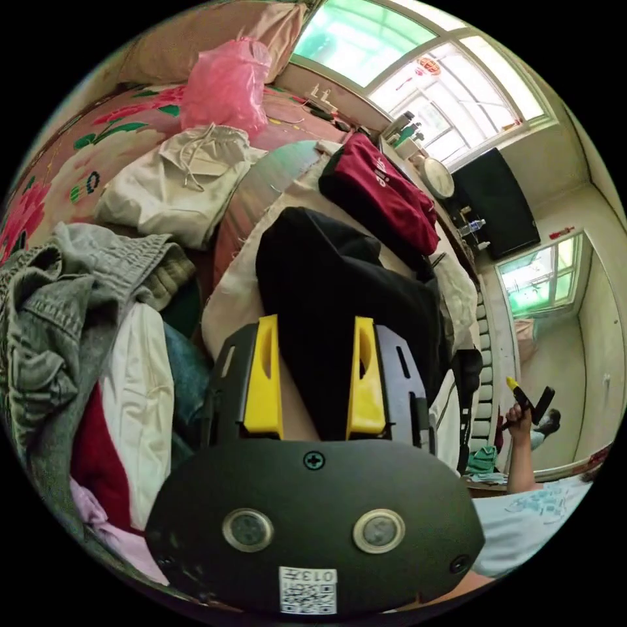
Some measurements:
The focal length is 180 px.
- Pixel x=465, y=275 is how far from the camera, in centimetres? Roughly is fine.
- approx. 44 centimetres
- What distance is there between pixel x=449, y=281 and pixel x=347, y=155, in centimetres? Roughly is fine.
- approx. 43 centimetres
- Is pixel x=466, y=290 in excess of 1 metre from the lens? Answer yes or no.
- no
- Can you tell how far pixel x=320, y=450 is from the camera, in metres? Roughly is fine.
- approx. 0.05 metres
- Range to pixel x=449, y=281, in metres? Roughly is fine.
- approx. 0.44 metres
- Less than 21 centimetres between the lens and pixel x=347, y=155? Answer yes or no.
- no
